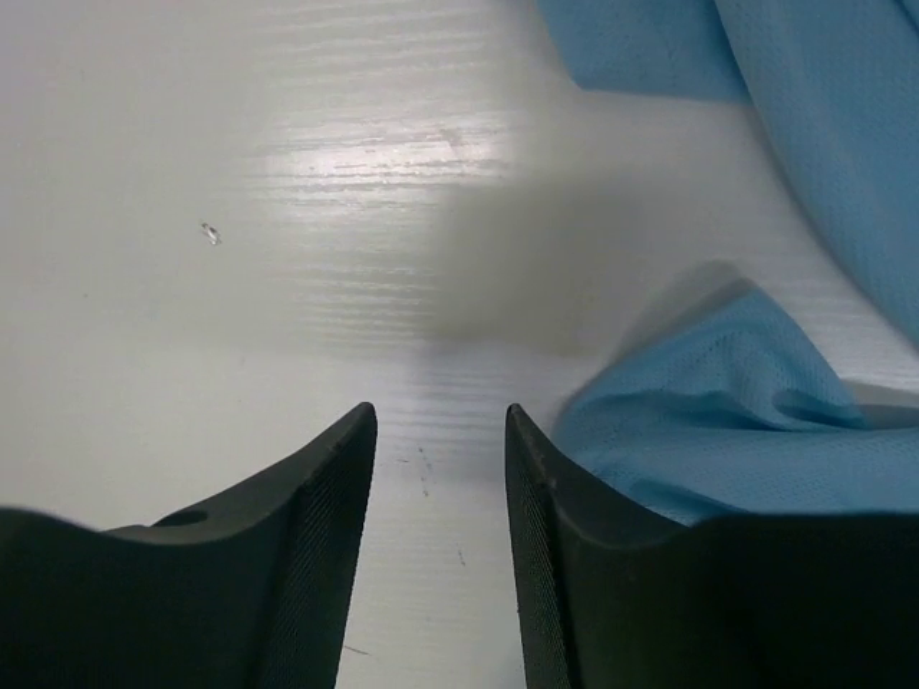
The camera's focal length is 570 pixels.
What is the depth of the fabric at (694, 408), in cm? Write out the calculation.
Real size ≈ 8.3 cm
Edges: (560, 416), (853, 400)
Size in pixels = √((853 − 560)² + (416 − 400)²) = 293 px
Depth = focal length × real size ÷ size in pixels = 570 × 8.3 ÷ 293 = 16.1 cm
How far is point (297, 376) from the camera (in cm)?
18.5
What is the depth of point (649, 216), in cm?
15.2
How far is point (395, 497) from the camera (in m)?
0.20
